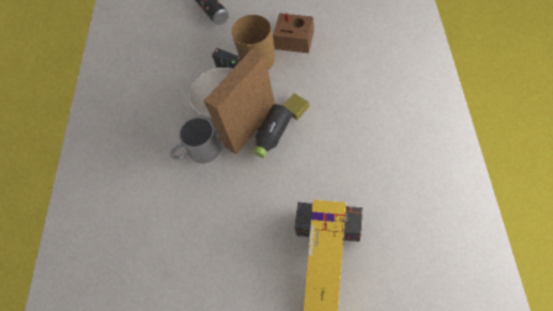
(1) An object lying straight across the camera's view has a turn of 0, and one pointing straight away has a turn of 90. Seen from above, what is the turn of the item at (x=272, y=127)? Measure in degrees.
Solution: 65
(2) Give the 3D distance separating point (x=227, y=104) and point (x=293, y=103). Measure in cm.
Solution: 23.2
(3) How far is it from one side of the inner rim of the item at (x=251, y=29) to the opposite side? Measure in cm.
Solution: 9.8
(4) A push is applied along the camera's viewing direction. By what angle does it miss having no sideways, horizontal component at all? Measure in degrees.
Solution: 27
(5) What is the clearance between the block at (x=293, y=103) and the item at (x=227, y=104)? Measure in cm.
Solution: 2.1
